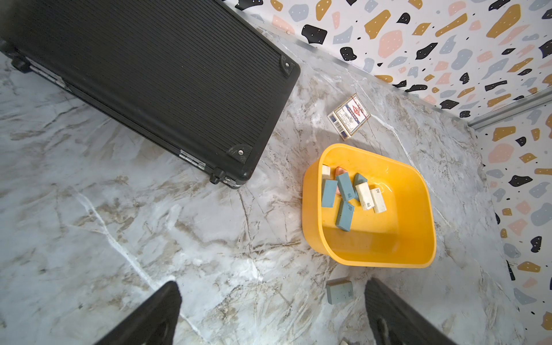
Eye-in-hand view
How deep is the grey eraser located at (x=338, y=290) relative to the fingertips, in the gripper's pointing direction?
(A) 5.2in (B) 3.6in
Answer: A
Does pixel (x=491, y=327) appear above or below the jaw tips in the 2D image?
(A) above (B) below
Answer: B
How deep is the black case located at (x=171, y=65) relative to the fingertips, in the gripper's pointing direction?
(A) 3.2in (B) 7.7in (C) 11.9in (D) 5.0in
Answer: B
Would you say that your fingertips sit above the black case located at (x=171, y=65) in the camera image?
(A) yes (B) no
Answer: B
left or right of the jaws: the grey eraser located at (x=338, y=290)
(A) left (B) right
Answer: B
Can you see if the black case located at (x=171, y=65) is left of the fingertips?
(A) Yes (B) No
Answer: A
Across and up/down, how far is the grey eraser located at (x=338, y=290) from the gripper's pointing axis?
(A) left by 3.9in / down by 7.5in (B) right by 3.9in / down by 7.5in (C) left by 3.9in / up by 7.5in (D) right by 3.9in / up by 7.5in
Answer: B
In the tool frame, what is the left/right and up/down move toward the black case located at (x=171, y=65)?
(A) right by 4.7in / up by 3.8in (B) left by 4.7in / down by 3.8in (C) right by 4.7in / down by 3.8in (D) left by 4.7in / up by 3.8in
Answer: D
